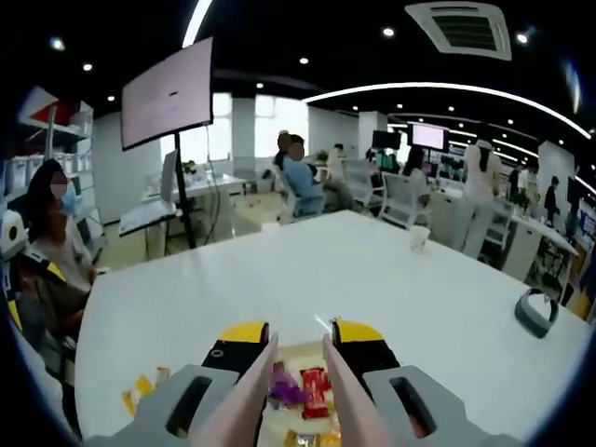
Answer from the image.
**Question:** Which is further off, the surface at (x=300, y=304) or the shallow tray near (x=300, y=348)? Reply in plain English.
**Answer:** Between the shallow tray near (x=300, y=348) and the surface at (x=300, y=304), the one that lies farther from the camera is the surface at (x=300, y=304).

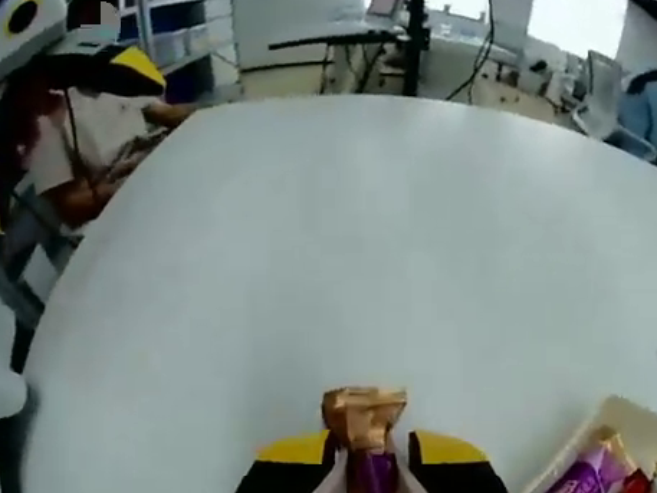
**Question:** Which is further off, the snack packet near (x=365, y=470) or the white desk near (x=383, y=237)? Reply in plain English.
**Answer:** Between the white desk near (x=383, y=237) and the snack packet near (x=365, y=470), the one that lies farther from the camera is the white desk.

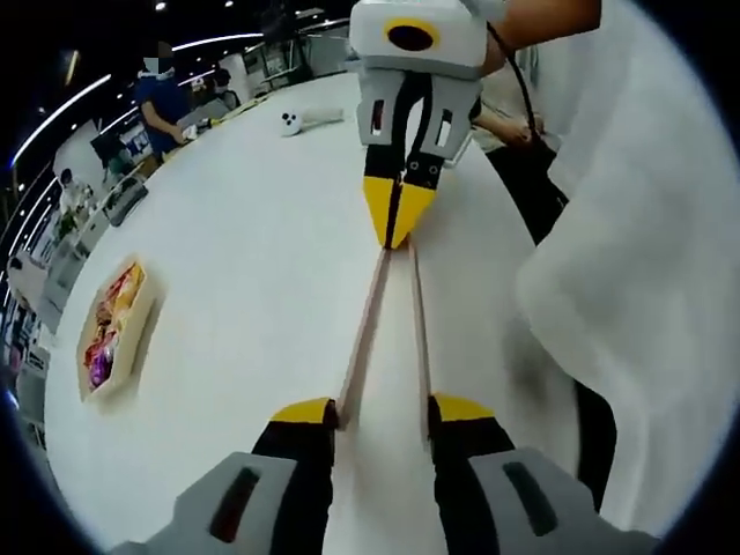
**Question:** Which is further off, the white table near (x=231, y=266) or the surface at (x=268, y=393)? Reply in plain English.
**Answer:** Between the surface at (x=268, y=393) and the white table near (x=231, y=266), the one that lies farther from the camera is the white table near (x=231, y=266).

